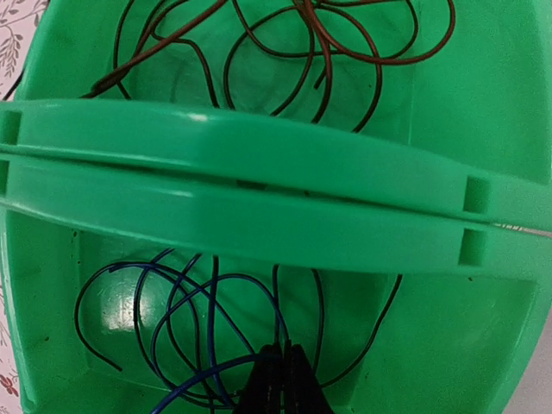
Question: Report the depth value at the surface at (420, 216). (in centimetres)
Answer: 4.4 centimeters

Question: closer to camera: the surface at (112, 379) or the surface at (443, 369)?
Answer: the surface at (443, 369)

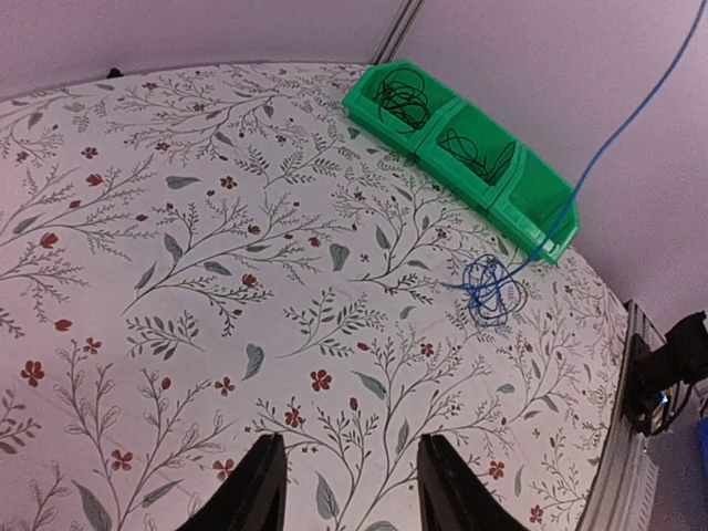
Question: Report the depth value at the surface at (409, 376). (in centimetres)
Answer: 29.1 centimeters

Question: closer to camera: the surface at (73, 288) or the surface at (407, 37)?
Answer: the surface at (73, 288)

